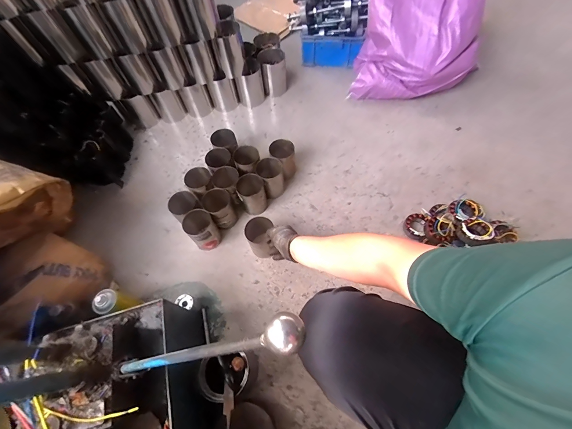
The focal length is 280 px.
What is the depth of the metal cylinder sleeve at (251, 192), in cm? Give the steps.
Edge pixels: (247, 173), (257, 215)
True span ≈ 14.9 cm
Span in pixels = √((257 − 247)² + (215 − 173)²) = 43 px
Depth = focal length × true span ÷ span in pixels = 280 × 14.9 ÷ 43 = 97.0 cm
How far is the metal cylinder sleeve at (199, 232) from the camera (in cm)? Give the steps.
Edge pixels: (190, 211), (213, 249)
True span ≈ 14.5 cm
Span in pixels = √((213 − 190)² + (249 − 211)²) = 44 px
Depth = focal length × true span ÷ span in pixels = 280 × 14.5 ÷ 44 = 92.3 cm
